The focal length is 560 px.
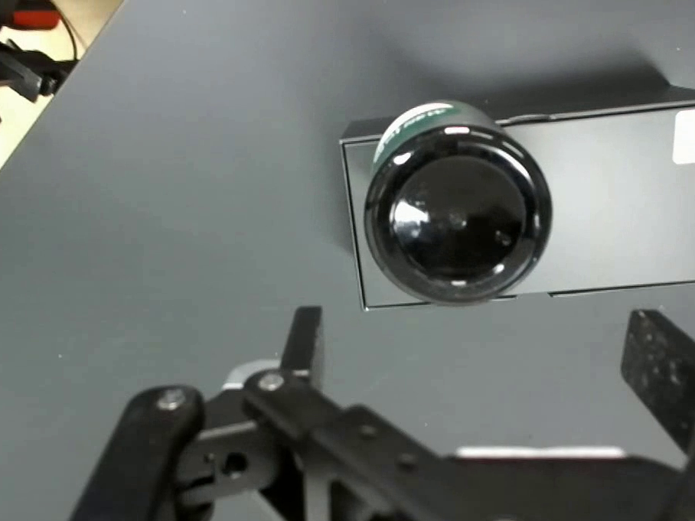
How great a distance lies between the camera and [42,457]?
0.50 metres

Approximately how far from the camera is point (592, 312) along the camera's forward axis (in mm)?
402

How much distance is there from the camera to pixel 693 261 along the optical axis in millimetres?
302

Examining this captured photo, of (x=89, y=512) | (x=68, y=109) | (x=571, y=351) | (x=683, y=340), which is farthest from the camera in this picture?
(x=571, y=351)

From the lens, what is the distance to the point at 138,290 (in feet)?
1.41

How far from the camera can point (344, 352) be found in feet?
1.42

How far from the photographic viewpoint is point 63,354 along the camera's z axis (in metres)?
0.46

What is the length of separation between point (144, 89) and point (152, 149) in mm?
39

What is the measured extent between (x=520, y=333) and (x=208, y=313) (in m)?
0.24

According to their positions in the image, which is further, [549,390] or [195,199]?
[549,390]

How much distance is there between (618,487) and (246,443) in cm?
6.8

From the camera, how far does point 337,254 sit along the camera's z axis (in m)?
0.40

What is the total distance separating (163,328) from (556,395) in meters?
0.31

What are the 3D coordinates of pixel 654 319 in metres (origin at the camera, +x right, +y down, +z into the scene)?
(0.080, 0.015, 0.143)

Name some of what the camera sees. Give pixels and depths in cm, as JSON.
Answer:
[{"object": "black table", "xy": [147, 216], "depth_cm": 40.8}, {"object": "black box", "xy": [629, 209], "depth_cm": 29.5}]

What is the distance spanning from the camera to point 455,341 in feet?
1.38

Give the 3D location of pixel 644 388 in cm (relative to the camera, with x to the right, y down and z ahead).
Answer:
(7.9, 3.4, 14.5)

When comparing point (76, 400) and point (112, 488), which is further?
point (76, 400)
